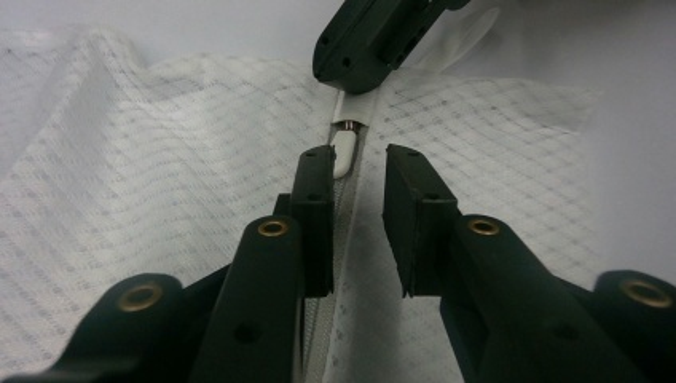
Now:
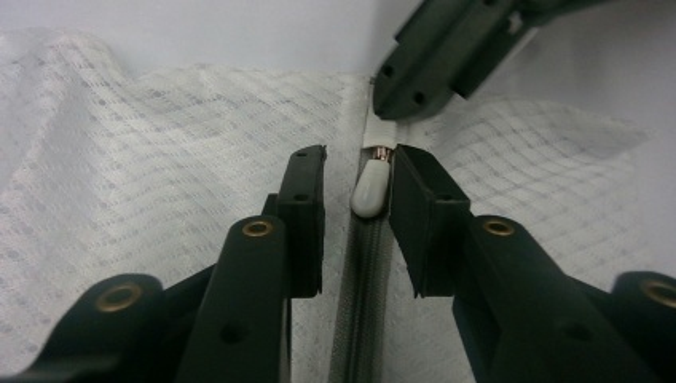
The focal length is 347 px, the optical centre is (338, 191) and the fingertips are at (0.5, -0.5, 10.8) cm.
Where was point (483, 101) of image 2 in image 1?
[446, 85]
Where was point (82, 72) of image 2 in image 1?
[104, 59]
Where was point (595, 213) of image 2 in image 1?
[545, 187]
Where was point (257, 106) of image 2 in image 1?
[250, 91]
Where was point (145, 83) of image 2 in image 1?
[156, 72]
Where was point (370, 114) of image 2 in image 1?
[340, 93]
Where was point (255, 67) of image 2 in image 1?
[248, 55]
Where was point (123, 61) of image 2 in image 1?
[140, 52]
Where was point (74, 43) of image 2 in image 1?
[102, 35]
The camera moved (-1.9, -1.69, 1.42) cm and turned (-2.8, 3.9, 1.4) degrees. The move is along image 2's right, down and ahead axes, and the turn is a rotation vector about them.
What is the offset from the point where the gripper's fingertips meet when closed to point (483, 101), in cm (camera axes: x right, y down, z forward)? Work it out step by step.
Same point in image 1: (446, 85)
Lens distortion: small
Without the rotation = (446, 85) rotated by (2.8, -3.9, -1.4) degrees = (419, 66)
Disparity in x = 419 - 483 = -64 px
Pixels from centre = 419 - 338 = 81 px
Depth = (focal length * move right - pixels from centre * move ahead) / disparity = (347 * (-1.9) - 81 * 1.42) / (-64) = (-659.3 - 115.02) / (-64) = -774.32 / (-64) = 12.1 cm
Right of the camera = (x - centre x) * depth / focal length = (483 - 338) * 12.1 / 347 = 5.1 cm
Down from the camera = (y - centre y) * depth / focal length = (101 - 191) * 12.1 / 347 = -3.1 cm
From the fingertips = (right, down, depth) - fingertips = (5.1, -3.1, 12.1) - (0.5, -0.5, 10.8) = (4.6, -2.6, 1.3) cm
Between the fingers? no
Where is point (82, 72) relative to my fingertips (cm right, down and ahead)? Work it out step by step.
Same point in image 1: (104, 59)
Lens distortion: small
Without the rotation = (104, 59) rotated by (2.8, -3.9, -1.4) degrees = (59, 38)
Disparity in y = 38 - 72 = -34 px
Pixels from centre = 38 - 191 = -153 px
Depth = (focal length * move down - pixels from centre * move ahead) / disparity = (347 * (-1.69) - (-153) * 1.42) / (-34) = (-586.43 - (-217.26)) / (-34) = -369.17 / (-34) = 10.9 cm
Right of the camera = (x - centre x) * depth / focal length = (82 - 338) * 10.9 / 347 = -8.0 cm
Down from the camera = (y - centre y) * depth / focal length = (72 - 191) * 10.9 / 347 = -3.7 cm
From the fingertips = (right, down, depth) - fingertips = (-8.0, -3.7, 10.9) - (0.5, -0.5, 10.8) = (-8.5, -3.2, 0.1) cm
Between the fingers? no
